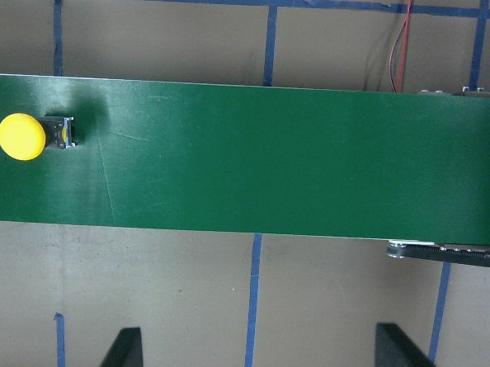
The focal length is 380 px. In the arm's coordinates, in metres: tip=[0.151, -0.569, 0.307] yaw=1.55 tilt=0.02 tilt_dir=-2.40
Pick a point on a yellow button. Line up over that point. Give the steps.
Yellow button: at (21, 134)
Spot straight below the gripper: (242, 228)
Error right in the picture ≈ -0.192 m
Error up in the picture ≈ 0.097 m
Picture right, in the arm's axes = (cos(yaw), sin(yaw)) = (cos(1.55), sin(1.55)) = (0.021, 1.000)
Picture up, in the arm's axes = (-sin(yaw), cos(yaw)) = (-1.000, 0.021)
Move = error right · picture right + error up · picture up = -0.192 · (0.021, 1.000) + 0.097 · (-1.000, 0.021) = (-0.101, -0.190) m
Target = tip + move = (0.151, -0.569) + (-0.101, -0.190) = (0.050, -0.759) m
Length of the move = √((-0.101)² + (-0.190)²) = 0.215 m
Lined up before moving (within 0.02 m)? 0.215 ≥ 0.02, so no
